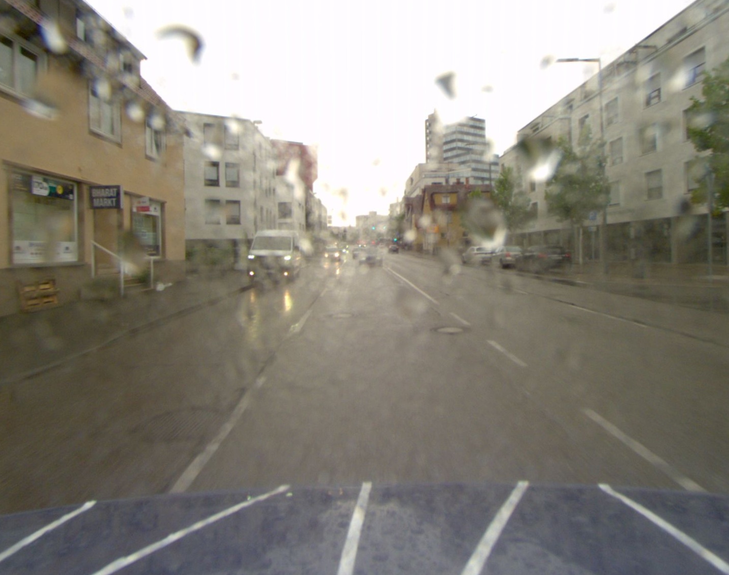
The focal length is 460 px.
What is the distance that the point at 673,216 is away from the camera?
27340mm

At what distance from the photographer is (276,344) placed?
27.2 feet

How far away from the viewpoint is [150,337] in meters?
9.45

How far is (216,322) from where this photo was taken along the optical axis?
10.9 metres

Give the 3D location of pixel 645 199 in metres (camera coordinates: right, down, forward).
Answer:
(18.53, -5.81, 29.86)

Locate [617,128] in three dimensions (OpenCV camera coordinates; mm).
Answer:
(18381, -11616, 32577)

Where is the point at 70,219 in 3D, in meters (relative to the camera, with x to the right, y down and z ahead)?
(-8.39, -1.96, 13.12)

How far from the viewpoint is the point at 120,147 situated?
599 inches

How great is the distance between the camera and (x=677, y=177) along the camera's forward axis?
2678 cm

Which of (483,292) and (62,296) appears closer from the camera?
(62,296)

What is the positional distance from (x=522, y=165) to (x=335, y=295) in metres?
43.2

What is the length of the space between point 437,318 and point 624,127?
29586 mm

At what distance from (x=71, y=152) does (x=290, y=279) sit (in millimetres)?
10366

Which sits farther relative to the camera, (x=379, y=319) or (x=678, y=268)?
(x=678, y=268)

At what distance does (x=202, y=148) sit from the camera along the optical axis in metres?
32.9

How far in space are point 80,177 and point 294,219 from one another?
1996 inches

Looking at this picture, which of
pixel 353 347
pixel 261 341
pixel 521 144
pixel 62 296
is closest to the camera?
pixel 353 347

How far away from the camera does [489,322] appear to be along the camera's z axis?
989 centimetres

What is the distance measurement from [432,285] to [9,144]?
1391cm

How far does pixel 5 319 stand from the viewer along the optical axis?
1049 centimetres

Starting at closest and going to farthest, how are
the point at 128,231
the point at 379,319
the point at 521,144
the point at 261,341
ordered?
the point at 261,341 → the point at 379,319 → the point at 128,231 → the point at 521,144

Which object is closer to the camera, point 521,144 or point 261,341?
point 261,341

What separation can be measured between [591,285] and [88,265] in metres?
17.2
